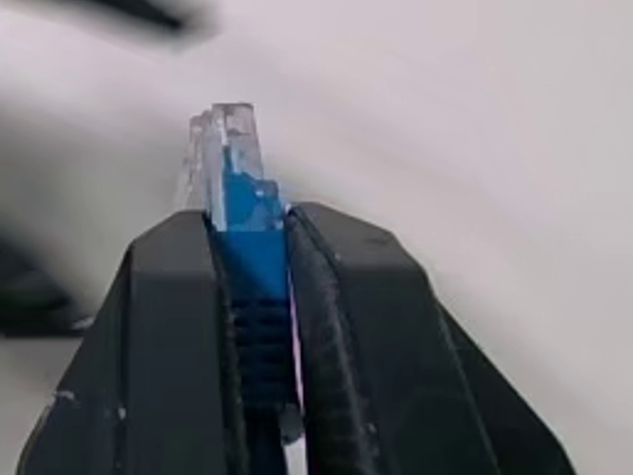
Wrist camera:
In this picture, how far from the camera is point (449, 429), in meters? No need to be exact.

0.07 m.

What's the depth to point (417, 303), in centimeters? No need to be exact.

8 cm or so.

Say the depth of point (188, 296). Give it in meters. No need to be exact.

About 0.08 m from the camera.

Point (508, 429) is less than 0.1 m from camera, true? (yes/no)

Yes.

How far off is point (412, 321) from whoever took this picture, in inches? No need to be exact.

Around 3 in.

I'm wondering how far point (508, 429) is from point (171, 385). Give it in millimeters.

I get 23 mm.

